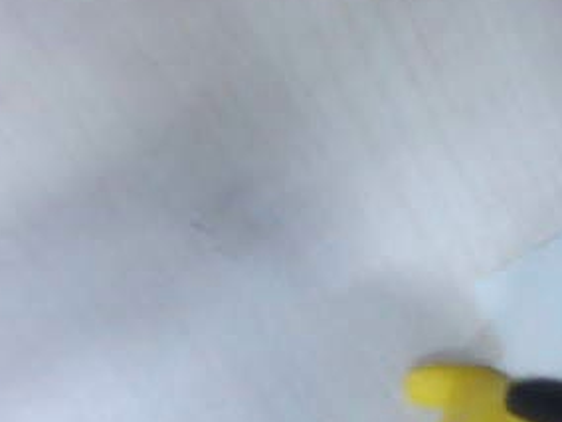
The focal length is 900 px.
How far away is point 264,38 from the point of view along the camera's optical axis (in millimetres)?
152

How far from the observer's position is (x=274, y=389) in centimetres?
15.5

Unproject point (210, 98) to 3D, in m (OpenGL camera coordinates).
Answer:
(-0.011, 0.019, -0.153)

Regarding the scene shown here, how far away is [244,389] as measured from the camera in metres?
0.156

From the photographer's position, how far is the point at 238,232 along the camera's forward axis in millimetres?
154

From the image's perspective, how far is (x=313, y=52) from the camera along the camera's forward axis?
152mm

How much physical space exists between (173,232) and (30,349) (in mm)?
30

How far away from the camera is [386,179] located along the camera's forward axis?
0.500 ft

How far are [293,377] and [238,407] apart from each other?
11 mm

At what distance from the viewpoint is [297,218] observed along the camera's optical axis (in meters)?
0.153

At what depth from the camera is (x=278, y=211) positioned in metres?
0.153

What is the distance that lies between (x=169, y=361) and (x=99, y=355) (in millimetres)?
11

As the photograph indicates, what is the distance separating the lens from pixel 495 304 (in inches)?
6.02

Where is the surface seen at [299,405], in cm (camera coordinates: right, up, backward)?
(0.3, -3.3, -15.5)

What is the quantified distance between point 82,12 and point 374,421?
0.083m

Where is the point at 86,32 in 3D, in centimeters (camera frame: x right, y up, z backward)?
(-3.1, 2.9, -15.3)
